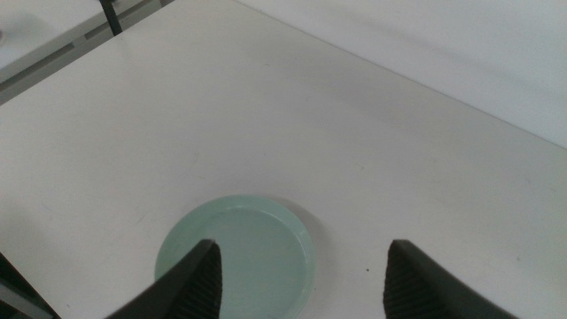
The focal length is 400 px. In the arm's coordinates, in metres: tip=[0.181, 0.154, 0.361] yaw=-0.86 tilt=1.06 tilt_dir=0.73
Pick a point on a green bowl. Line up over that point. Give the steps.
Green bowl: pixel (259, 233)
Spot straight below the gripper: below the image
Offset right in the image ≈ -0.054 m
Offset up in the image ≈ 0.207 m
Image right, in the arm's axes = (cos(yaw), sin(yaw)) = (cos(-0.86), sin(-0.86)) = (0.652, -0.758)
Image up, in the arm's axes = (-sin(yaw), cos(yaw)) = (0.758, 0.652)
Move = offset right * image right + offset up * image up = -0.054 * (0.652, -0.758) + 0.207 * (0.758, 0.652) = (0.122, 0.176) m
New position = tip + move = (0.181, 0.154) + (0.122, 0.176) = (0.303, 0.330) m
Distance to move = sqrt(0.122^2 + 0.176^2) = 0.214 m
Already lined up (within 0.02 m)? 0.214 >= 0.02, so no
